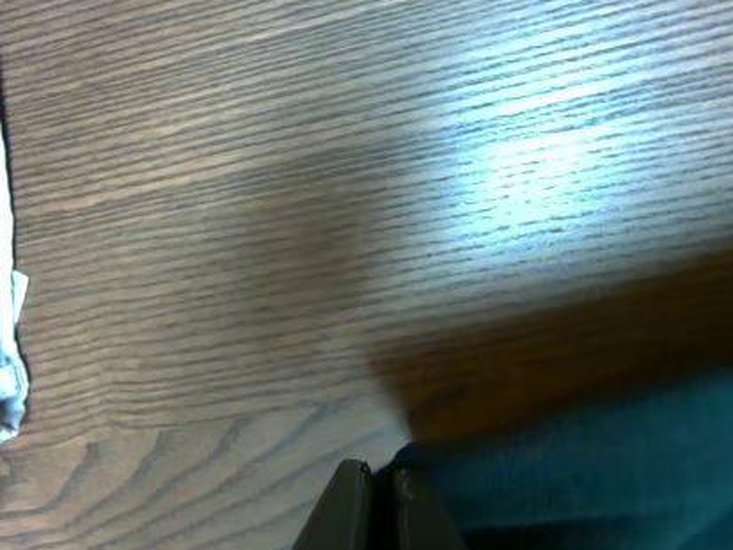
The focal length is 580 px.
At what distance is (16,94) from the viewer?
0.701 ft

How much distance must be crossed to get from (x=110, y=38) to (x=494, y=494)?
0.704ft

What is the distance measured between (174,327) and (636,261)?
171 millimetres

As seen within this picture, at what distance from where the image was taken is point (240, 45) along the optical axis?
0.669 ft

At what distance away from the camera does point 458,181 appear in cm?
20.3

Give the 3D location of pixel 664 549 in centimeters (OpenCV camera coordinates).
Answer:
(11.2, 10.3, 20.9)

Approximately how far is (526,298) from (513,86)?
0.074 metres

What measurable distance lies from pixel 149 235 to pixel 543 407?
0.523ft

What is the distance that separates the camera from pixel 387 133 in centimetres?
20.3

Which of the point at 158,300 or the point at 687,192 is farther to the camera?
the point at 158,300

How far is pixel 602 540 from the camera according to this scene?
0.684ft

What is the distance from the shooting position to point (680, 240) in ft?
0.652

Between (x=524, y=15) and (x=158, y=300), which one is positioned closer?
(x=524, y=15)

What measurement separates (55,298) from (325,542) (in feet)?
0.640

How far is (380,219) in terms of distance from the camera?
0.681 feet

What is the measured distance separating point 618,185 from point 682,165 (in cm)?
2.2

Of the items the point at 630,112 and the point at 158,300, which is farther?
the point at 158,300

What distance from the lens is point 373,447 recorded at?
0.720 ft

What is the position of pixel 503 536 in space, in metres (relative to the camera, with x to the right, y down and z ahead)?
(0.051, 0.098, 0.211)

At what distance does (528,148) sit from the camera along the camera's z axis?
199 millimetres

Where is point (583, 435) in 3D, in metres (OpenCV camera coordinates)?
(0.079, 0.059, 0.207)
